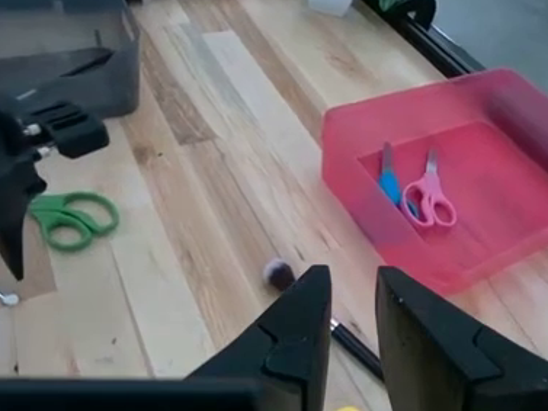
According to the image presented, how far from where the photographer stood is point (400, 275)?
98mm

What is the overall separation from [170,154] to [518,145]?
38.3 cm

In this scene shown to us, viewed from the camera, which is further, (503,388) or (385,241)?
(385,241)

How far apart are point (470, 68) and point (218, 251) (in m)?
0.41

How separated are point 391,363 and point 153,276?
0.31m

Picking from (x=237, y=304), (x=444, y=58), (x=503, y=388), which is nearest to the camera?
(x=503, y=388)

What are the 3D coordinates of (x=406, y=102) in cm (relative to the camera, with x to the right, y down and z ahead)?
(13.2, -10.3, 46.2)

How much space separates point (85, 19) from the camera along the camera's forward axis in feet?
1.76

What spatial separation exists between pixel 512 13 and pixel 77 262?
3159 mm

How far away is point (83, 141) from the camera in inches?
11.56

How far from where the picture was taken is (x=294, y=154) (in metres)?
0.48

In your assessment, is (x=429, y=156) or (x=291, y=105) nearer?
(x=429, y=156)

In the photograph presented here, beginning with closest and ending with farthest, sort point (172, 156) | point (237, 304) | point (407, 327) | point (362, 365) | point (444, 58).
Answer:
point (407, 327)
point (362, 365)
point (237, 304)
point (172, 156)
point (444, 58)

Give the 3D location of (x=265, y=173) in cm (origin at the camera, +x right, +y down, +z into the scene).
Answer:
(-0.7, -3.1, 45.9)

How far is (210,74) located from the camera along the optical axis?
0.55 metres

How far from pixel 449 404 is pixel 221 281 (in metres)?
0.32

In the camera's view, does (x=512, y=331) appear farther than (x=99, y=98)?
No

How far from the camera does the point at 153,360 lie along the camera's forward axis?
1.088ft

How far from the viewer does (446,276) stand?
0.34 meters

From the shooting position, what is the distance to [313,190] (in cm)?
45.1

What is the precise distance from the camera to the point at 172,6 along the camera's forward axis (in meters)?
0.64

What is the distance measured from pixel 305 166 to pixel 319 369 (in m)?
0.40

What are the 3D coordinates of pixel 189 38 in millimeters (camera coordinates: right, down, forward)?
(-104, -208, 595)
